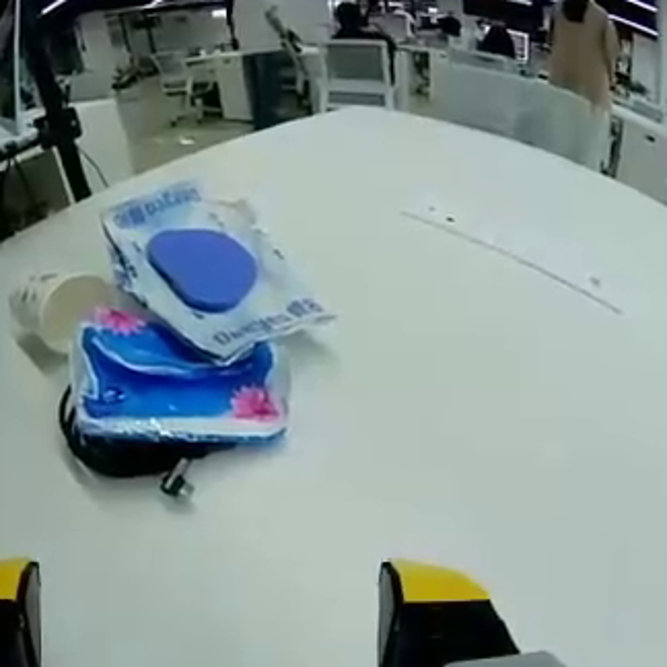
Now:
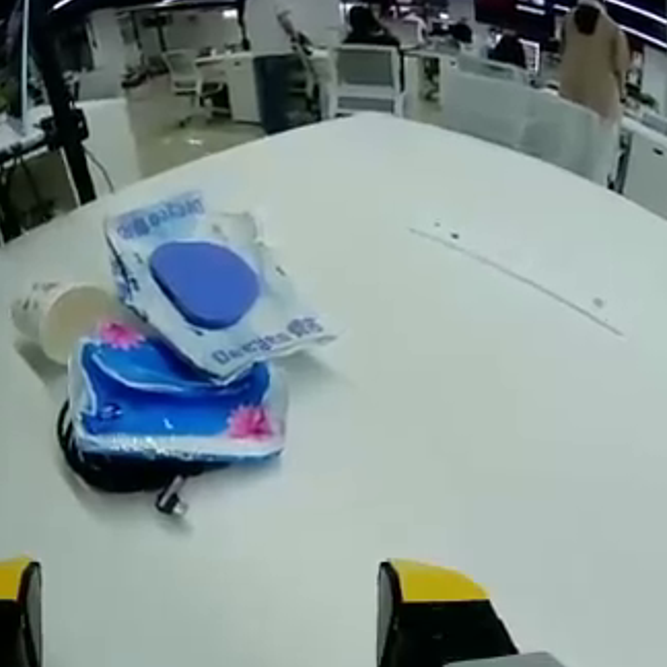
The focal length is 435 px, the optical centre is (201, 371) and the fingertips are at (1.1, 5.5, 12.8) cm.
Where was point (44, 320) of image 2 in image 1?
[42, 310]
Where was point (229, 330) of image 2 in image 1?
[229, 313]
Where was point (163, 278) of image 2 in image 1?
[161, 265]
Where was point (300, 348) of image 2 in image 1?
[301, 328]
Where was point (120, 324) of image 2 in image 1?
[119, 310]
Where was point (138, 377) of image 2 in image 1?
[140, 360]
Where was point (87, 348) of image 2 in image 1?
[88, 332]
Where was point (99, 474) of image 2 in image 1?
[101, 458]
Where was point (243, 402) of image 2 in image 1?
[246, 383]
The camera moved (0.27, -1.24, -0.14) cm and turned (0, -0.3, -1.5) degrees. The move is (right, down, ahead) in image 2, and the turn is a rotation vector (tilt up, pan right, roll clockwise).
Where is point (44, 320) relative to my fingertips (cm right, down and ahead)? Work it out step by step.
In image 1: (42, 310)
Lens distortion: too large to triangulate
Estimated depth ≈ 33.7 cm
Right of the camera ≈ -12.8 cm
Down from the camera ≈ -4.2 cm
Offset = (right, down, depth) - fingertips = (-12.8, -4.2, 33.7) - (1.1, 5.5, 12.8) = (-13.9, -9.7, 20.9) cm
If I closed now, would that point be between the fingertips? no
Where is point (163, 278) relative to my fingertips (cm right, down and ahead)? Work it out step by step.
In image 1: (161, 265)
Lens distortion: too large to triangulate
Estimated depth ≈ 35.0 cm
Right of the camera = (x - centre x) * depth / focal length = (163 - 201) * 35.0 / 435 = -3.1 cm
Down from the camera = (y - centre y) * depth / focal length = (278 - 371) * 35.0 / 435 = -7.5 cm
Offset = (right, down, depth) - fingertips = (-3.1, -7.5, 35.0) - (1.1, 5.5, 12.8) = (-4.2, -13.0, 22.2) cm
If I closed now, would that point be between the fingertips? no
